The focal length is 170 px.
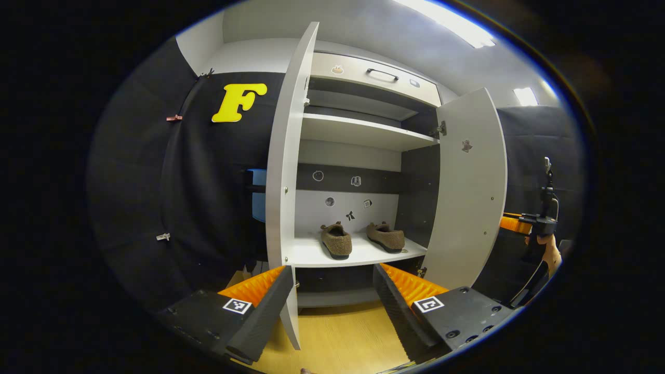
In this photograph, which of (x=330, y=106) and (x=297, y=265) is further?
(x=330, y=106)

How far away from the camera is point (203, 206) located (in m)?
0.668

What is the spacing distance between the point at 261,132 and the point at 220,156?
0.263m

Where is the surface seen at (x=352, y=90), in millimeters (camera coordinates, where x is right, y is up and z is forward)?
(70, 394, 475)

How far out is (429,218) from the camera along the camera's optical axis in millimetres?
517

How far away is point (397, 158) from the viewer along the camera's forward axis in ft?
2.433

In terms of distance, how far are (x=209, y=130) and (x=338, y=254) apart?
0.909 metres

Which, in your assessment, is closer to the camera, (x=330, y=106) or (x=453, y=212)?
(x=453, y=212)

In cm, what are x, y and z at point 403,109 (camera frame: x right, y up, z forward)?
(29.7, 38.1, 57.2)

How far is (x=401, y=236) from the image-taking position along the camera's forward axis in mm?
494

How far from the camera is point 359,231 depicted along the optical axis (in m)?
0.728

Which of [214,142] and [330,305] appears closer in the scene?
[330,305]

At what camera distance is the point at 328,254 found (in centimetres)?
47.7

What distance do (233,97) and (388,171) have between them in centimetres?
97.6

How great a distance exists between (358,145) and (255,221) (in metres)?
0.667

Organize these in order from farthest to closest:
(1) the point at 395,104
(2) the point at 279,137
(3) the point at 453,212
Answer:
(1) the point at 395,104 → (3) the point at 453,212 → (2) the point at 279,137

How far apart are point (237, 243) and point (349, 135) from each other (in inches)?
32.25

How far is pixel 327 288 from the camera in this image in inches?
20.52

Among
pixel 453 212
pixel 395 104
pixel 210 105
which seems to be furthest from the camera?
pixel 210 105

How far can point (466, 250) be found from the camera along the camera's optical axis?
0.315 m

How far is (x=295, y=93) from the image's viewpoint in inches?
6.11

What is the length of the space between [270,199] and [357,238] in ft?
1.857

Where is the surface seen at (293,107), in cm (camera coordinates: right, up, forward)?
(-4.3, 10.4, 16.0)
